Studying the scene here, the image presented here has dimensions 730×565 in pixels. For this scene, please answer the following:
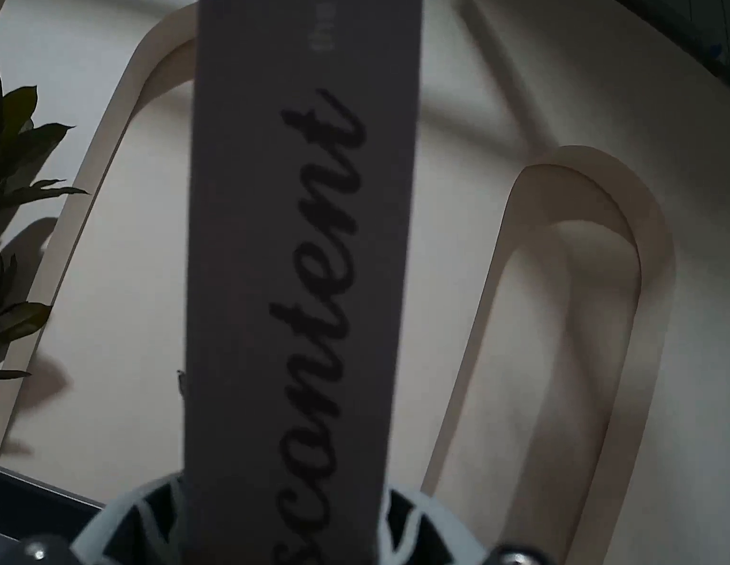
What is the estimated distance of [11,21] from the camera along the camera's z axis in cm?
123.9

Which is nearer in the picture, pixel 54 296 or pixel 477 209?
pixel 54 296

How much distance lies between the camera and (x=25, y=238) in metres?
1.16

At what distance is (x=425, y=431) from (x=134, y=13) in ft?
5.28

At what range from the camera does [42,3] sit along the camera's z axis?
4.191ft

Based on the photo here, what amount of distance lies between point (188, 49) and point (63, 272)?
35.64 inches

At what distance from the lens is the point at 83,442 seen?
1286 mm

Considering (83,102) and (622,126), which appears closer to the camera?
(83,102)

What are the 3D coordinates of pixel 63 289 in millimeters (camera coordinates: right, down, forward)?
(-961, 6, 1343)

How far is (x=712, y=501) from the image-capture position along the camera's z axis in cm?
174.1

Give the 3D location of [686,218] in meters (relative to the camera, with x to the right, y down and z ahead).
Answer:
(1.302, -0.270, 1.897)

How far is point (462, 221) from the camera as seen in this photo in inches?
61.90

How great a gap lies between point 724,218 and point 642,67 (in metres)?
0.72

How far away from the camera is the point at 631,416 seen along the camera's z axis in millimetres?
1742

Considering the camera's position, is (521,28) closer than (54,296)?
No

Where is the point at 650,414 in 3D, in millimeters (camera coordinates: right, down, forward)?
(1055, 461, 1685)

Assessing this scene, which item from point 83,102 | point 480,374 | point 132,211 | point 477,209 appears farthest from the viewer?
point 480,374

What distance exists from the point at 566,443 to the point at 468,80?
4.504 feet

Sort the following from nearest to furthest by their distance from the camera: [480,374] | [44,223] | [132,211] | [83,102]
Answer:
[44,223] < [83,102] < [132,211] < [480,374]

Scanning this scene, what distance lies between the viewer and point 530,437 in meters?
1.74

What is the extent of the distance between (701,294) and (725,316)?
17.5 cm

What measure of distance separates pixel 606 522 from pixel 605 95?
1601 mm

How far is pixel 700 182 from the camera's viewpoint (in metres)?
1.97
